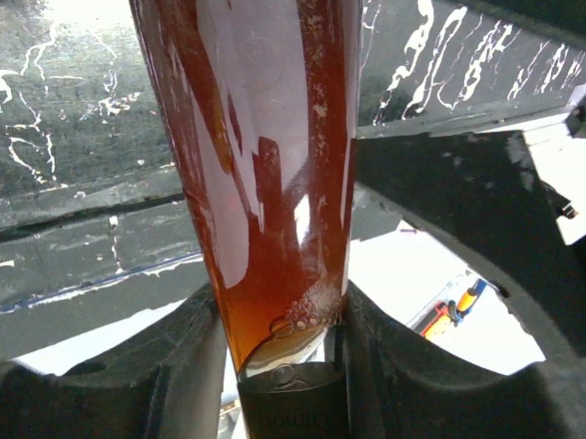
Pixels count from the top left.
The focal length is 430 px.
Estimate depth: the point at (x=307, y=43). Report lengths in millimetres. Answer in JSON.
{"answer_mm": 88}
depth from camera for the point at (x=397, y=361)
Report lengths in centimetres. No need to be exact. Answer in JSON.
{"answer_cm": 7}
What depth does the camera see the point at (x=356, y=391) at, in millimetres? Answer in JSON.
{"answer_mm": 91}
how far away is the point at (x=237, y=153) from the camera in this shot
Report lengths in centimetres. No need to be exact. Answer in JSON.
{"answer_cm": 10}
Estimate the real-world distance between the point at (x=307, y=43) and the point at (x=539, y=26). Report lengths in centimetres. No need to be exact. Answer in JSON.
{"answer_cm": 4}
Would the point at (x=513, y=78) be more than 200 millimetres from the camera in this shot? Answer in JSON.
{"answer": true}
